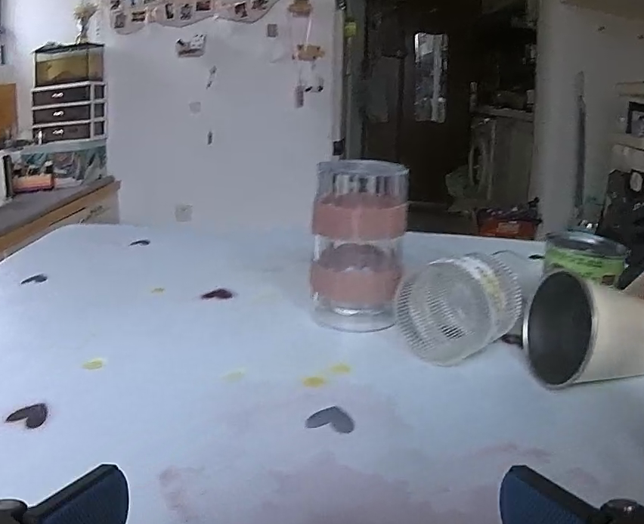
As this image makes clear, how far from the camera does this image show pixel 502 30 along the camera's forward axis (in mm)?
3842

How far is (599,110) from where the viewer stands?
2338 millimetres

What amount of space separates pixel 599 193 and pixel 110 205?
2.344 m

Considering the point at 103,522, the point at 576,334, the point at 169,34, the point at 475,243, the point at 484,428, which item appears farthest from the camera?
the point at 169,34

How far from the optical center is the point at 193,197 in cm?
276.6

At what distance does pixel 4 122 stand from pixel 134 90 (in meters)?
0.706

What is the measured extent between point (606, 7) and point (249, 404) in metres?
2.566

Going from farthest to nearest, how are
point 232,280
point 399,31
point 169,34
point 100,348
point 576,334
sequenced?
point 399,31 > point 169,34 > point 232,280 > point 100,348 > point 576,334

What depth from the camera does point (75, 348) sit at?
1.348 feet

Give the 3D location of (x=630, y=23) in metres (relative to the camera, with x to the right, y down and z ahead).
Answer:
(1.460, -1.195, 2.245)

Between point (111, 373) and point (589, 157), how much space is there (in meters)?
2.520

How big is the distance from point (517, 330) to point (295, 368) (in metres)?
0.199

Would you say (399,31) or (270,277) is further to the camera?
(399,31)

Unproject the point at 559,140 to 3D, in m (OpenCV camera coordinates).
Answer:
(1.136, -0.613, 2.518)

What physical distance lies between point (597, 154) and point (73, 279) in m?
2.445

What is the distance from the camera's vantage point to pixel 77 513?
10.2cm

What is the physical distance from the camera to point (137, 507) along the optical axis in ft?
0.807

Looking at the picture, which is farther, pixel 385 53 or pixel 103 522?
pixel 385 53

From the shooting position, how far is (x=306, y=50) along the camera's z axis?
2522 mm

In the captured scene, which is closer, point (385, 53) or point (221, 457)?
point (221, 457)

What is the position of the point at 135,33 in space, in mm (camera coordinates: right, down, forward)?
(-902, -1151, 2529)

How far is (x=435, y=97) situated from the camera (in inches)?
176.78

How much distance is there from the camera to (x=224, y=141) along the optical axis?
8.765 feet
